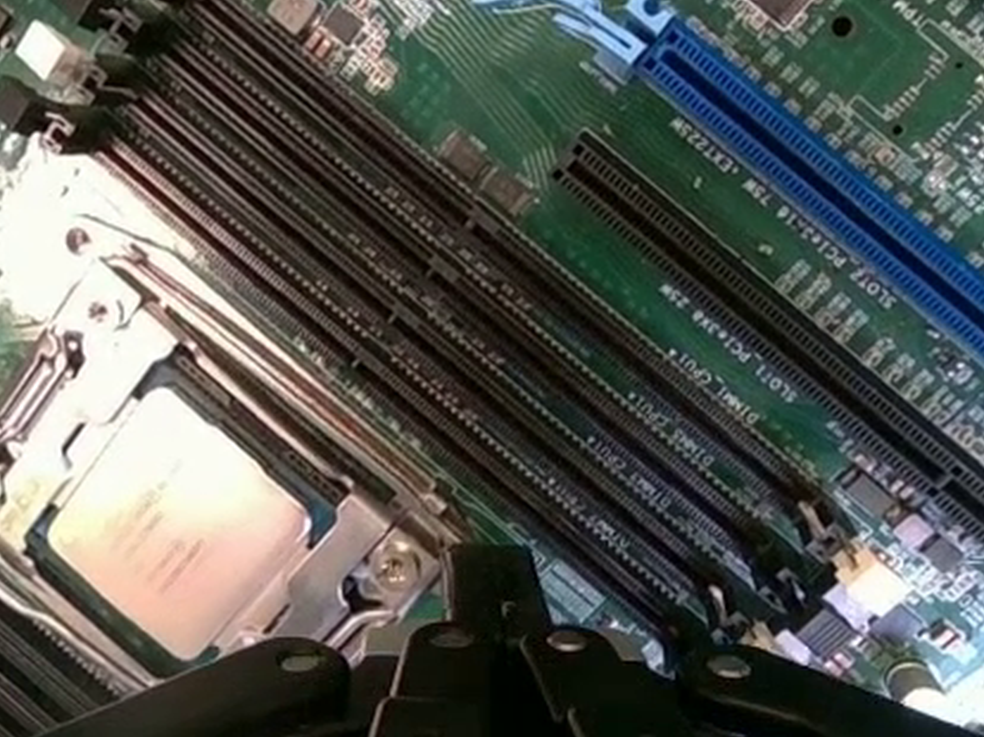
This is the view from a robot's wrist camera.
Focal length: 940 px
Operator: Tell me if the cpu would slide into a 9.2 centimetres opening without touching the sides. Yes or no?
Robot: Yes
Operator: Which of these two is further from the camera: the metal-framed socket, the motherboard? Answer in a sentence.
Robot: Between the metal-framed socket and the motherboard, the object deeper in the scene is the metal-framed socket.
